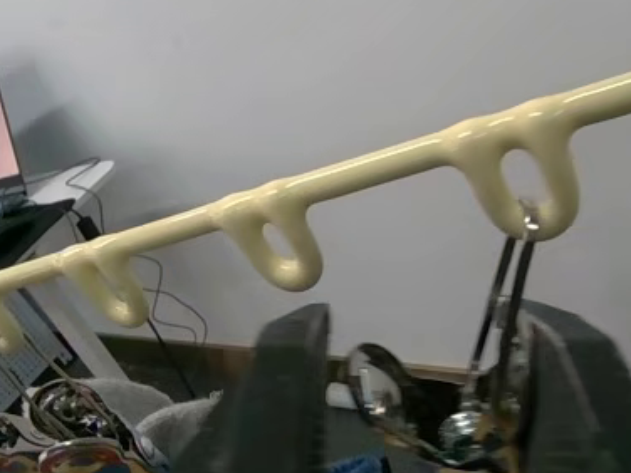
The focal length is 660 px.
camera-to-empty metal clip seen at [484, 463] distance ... 9.5 centimetres.
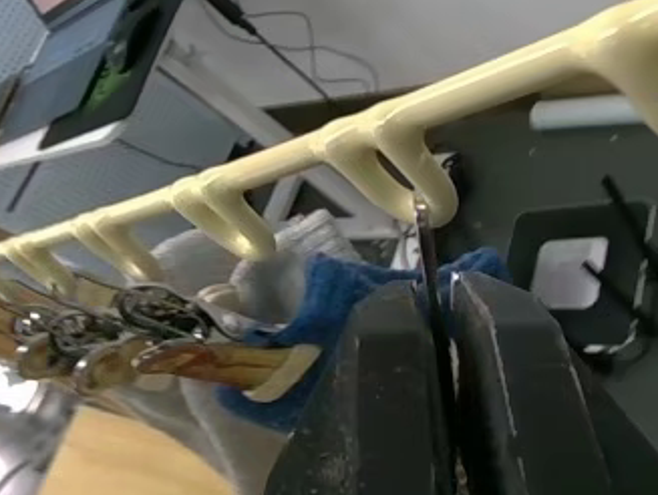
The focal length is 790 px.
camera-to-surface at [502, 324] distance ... 8.1 centimetres.
